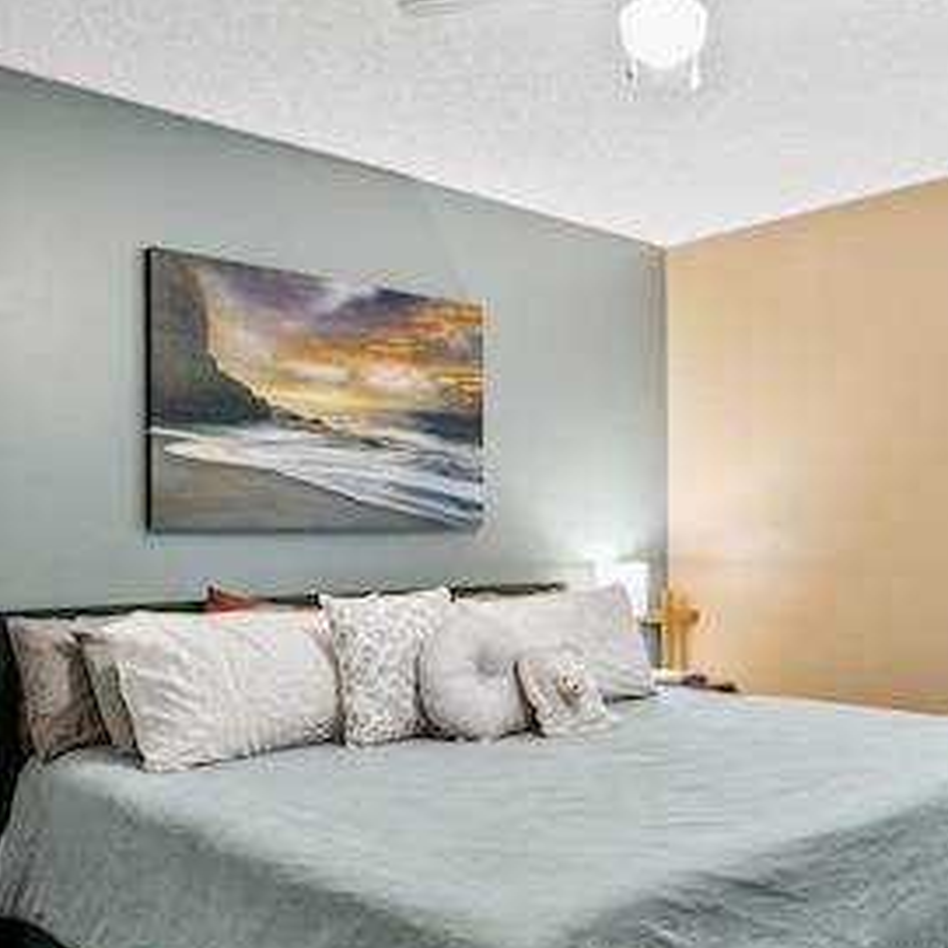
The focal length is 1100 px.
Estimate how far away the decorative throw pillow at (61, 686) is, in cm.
284.4
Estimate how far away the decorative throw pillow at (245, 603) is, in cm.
329.5
